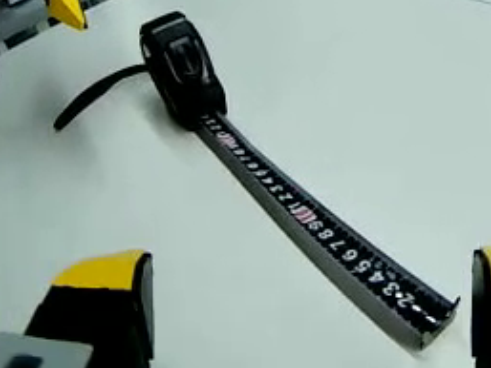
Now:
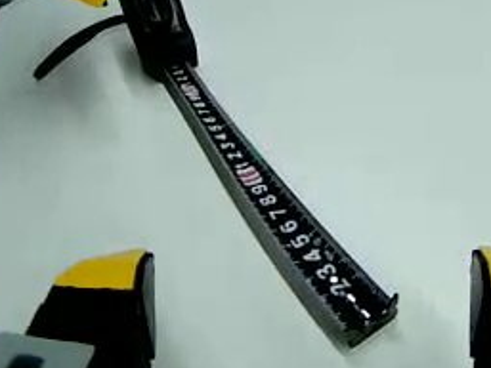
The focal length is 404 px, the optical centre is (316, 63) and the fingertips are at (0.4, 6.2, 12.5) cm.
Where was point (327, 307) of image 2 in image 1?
[398, 318]
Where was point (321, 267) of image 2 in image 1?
[386, 286]
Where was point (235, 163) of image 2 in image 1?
[288, 203]
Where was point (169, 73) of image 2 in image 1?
[202, 123]
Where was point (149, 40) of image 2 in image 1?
[180, 91]
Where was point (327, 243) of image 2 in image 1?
[388, 264]
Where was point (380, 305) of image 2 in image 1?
[443, 310]
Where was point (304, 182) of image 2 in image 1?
[353, 215]
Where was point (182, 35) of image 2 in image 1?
[210, 85]
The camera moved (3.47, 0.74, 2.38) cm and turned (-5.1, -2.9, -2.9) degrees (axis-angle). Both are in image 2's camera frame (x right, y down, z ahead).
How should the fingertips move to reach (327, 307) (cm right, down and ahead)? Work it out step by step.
In image 1: (398, 318)
Lens distortion: too large to triangulate
Estimated depth ≈ 13.6 cm
Right of the camera ≈ 0.4 cm
Down from the camera ≈ 9.5 cm
Offset = (right, down, depth) - fingertips = (0.4, 9.5, 13.6) - (0.4, 6.2, 12.5) = (0.0, 3.3, 1.1) cm
Between the fingers? no
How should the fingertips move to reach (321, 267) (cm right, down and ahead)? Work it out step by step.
In image 1: (386, 286)
Lens distortion: too large to triangulate
Estimated depth ≈ 15.3 cm
Right of the camera ≈ 0.2 cm
Down from the camera ≈ 8.5 cm
Offset = (right, down, depth) - fingertips = (0.2, 8.5, 15.3) - (0.4, 6.2, 12.5) = (-0.2, 2.3, 2.8) cm
Between the fingers? no
